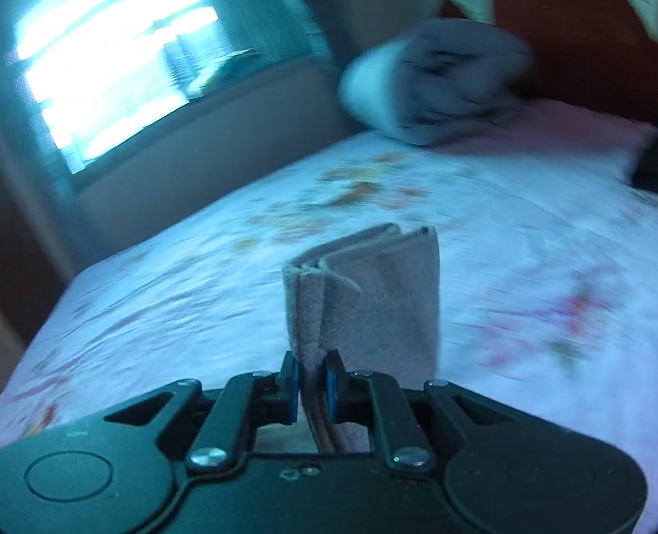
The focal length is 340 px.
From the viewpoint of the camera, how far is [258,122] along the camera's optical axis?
164.9 cm

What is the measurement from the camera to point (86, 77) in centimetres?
148.2

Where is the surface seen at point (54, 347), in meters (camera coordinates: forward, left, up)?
(0.763, 0.815, -0.232)

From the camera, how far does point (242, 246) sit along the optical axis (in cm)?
76.9

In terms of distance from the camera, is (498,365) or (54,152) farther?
(54,152)

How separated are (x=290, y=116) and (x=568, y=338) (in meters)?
1.698

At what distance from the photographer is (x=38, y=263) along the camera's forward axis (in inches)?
63.52

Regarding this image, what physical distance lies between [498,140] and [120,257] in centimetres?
148.3

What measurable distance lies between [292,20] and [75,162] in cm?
159.6

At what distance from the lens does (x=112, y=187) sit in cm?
158.1

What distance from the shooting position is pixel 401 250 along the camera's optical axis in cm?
16.0

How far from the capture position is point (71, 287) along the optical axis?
1.191m

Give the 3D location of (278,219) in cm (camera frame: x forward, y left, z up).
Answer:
(81.9, 12.1, 11.4)

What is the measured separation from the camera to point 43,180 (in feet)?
4.392

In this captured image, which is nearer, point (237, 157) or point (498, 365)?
point (498, 365)

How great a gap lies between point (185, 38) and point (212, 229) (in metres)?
1.552

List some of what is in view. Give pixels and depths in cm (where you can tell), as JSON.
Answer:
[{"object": "window", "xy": [113, 66]}, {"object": "red headboard", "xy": [574, 34]}, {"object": "rolled grey quilt", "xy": [440, 85], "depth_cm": 77.6}]

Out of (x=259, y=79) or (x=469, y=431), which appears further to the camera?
(x=259, y=79)
